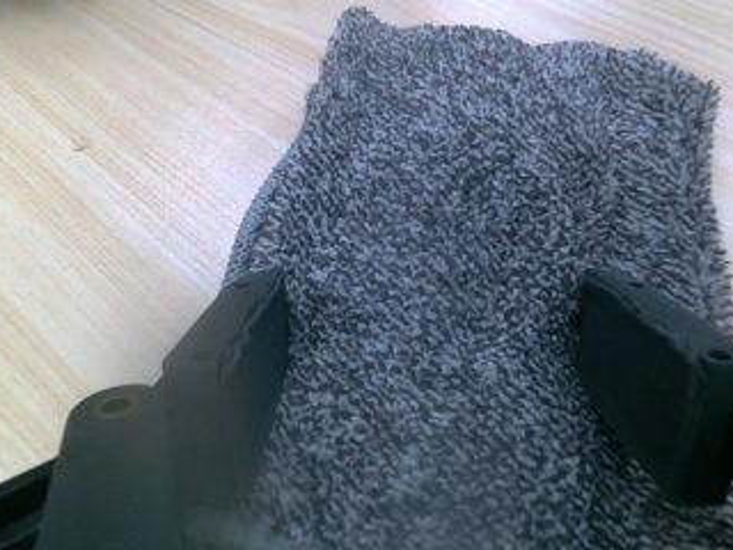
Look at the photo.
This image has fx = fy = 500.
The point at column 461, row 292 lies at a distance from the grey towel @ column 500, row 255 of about 1.1 centimeters.
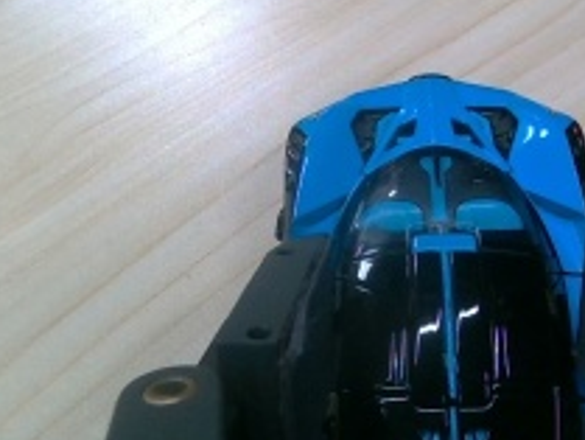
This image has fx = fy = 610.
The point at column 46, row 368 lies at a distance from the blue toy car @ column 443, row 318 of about 9.8 centimeters.
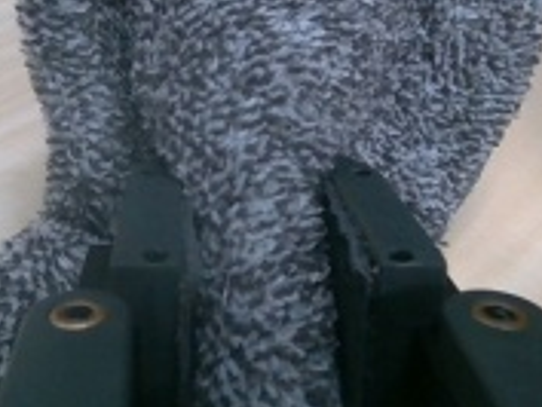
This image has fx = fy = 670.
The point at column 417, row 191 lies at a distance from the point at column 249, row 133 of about 2.9 centimeters.
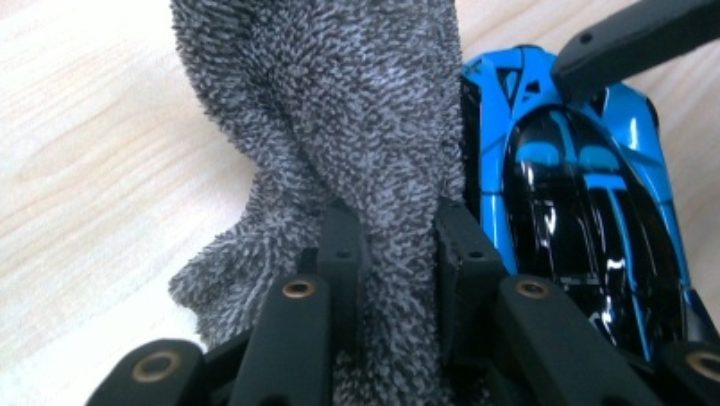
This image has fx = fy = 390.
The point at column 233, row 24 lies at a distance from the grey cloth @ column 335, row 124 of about 3.0 centimeters.
